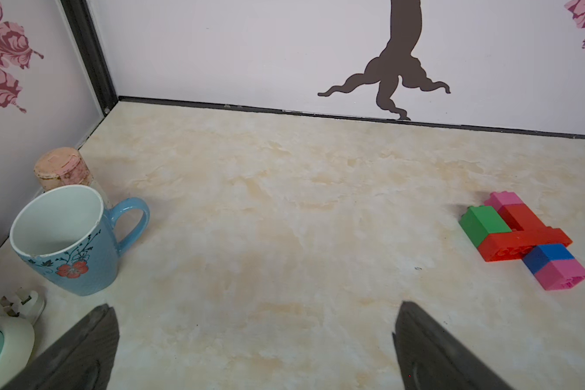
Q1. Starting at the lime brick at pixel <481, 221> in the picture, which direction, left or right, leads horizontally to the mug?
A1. left

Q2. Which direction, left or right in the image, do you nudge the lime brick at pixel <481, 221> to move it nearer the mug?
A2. left

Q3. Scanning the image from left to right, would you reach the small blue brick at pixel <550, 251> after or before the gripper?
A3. after

